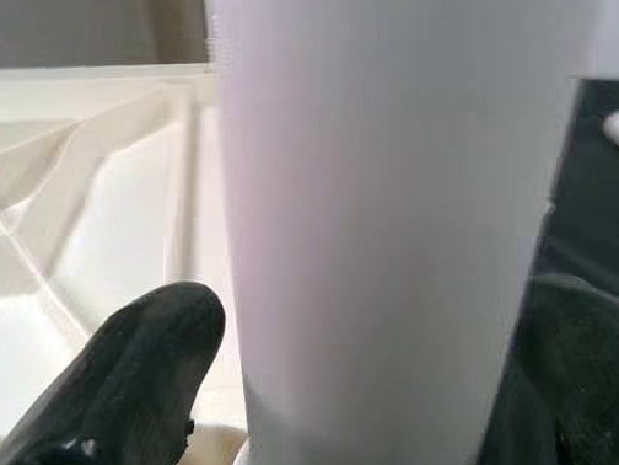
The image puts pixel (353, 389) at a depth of 6.5 centimetres.
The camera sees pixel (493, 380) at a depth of 7.1 centimetres.
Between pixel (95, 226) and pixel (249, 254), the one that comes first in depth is pixel (249, 254).
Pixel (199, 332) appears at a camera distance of 8.5 centimetres.
